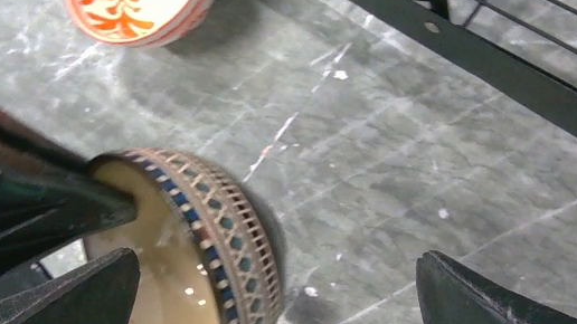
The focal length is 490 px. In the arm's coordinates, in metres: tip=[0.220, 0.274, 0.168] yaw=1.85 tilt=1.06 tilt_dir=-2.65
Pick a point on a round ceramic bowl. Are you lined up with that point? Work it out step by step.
Round ceramic bowl: at (201, 235)
Spot straight below the gripper: (379, 267)
Error right in the image ≈ -0.028 m
Error up in the image ≈ 0.008 m
Image right, in the arm's axes = (cos(yaw), sin(yaw)) = (cos(1.85), sin(1.85)) = (-0.276, 0.961)
Image up, in the arm's axes = (-sin(yaw), cos(yaw)) = (-0.961, -0.276)
Move = error right · image right + error up · image up = -0.028 · (-0.276, 0.961) + 0.008 · (-0.961, -0.276) = (0.000, -0.029) m
Target = tip + move = (0.220, 0.274) + (0.000, -0.029) = (0.220, 0.245) m
Distance to move = √(0.000² + (-0.029)²) = 0.029 m
Lined up (within 0.02 m)? 0.029 ≥ 0.02, so no
